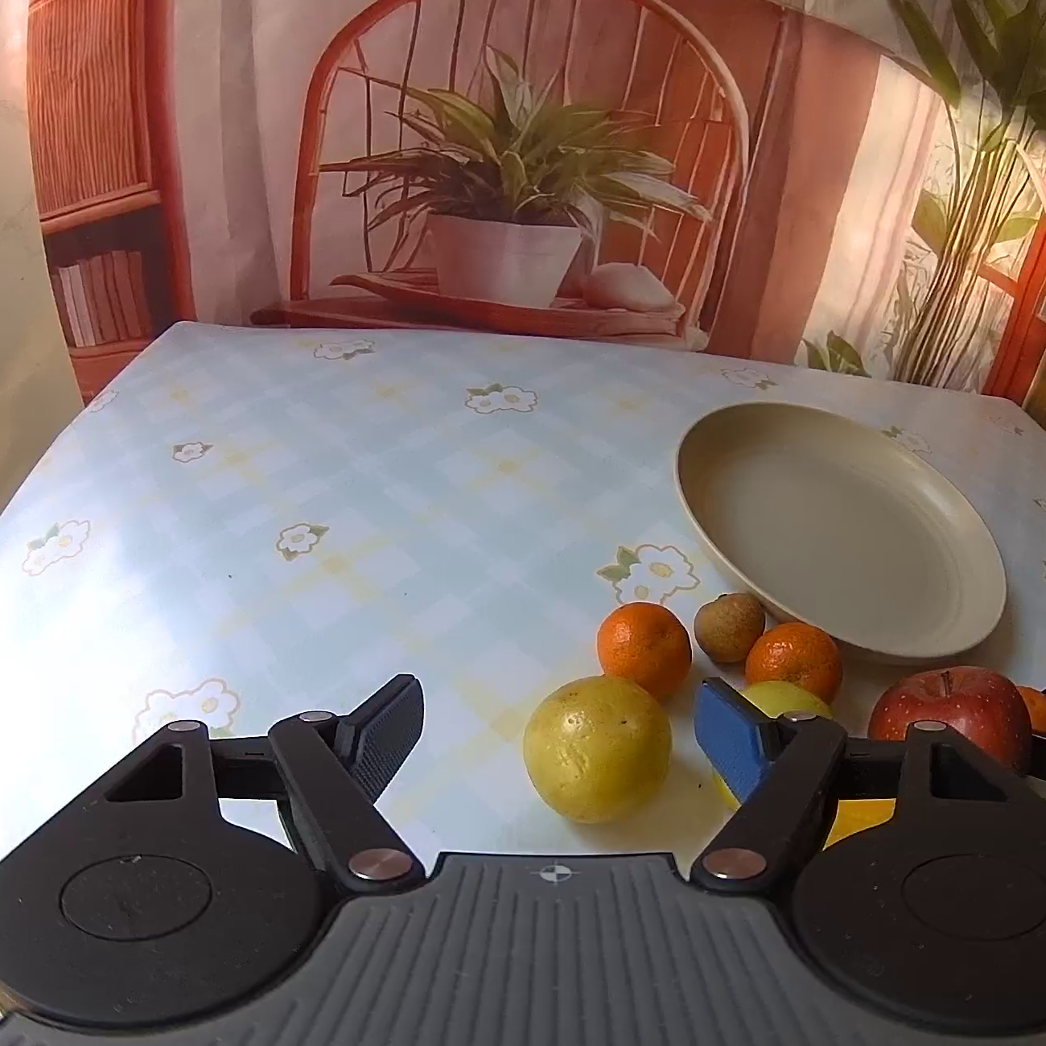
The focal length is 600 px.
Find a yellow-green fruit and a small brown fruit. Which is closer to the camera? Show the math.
Yellow-green fruit: at (598, 743), depth ~ 16.2 cm
Small brown fruit: at (731, 623), depth ~ 22.5 cm
Depths: 16.2 < 22.5
Closer to the camera: yellow-green fruit
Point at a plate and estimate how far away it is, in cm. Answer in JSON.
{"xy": [852, 539], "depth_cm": 30.0}
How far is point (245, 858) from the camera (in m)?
0.056
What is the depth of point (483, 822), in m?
0.181
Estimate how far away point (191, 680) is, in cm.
20.1
